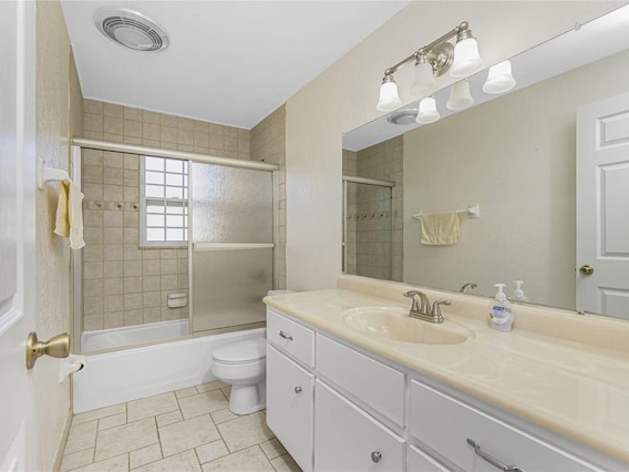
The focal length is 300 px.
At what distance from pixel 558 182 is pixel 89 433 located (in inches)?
107

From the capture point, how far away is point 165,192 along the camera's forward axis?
10.1 ft

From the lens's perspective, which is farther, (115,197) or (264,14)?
(115,197)

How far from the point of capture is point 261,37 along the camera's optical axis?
1855 mm

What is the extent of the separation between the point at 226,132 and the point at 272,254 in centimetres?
151

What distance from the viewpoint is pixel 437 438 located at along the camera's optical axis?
0.79 meters

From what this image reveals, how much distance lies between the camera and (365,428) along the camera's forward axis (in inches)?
40.3

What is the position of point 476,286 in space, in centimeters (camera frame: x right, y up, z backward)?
(70, -22, -130)

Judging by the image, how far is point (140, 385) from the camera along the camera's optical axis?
223 cm

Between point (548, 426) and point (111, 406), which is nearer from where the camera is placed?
point (548, 426)

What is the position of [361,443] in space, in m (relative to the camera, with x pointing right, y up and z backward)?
(0.16, -0.71, -1.04)

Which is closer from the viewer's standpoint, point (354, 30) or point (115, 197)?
point (354, 30)

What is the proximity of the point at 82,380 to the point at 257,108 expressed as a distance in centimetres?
257

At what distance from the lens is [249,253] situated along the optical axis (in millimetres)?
2758

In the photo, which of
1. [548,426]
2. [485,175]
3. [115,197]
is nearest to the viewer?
[548,426]

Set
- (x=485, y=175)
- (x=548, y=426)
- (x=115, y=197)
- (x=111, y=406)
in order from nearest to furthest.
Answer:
(x=548, y=426), (x=485, y=175), (x=111, y=406), (x=115, y=197)

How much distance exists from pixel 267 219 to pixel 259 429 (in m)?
1.69

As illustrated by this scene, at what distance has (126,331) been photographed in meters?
2.77

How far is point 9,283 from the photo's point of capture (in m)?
0.47

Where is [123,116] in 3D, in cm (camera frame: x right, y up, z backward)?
(-178, 111, -282)

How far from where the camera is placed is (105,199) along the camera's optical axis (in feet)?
9.01

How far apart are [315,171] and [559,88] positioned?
1528 mm

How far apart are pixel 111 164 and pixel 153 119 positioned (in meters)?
0.60
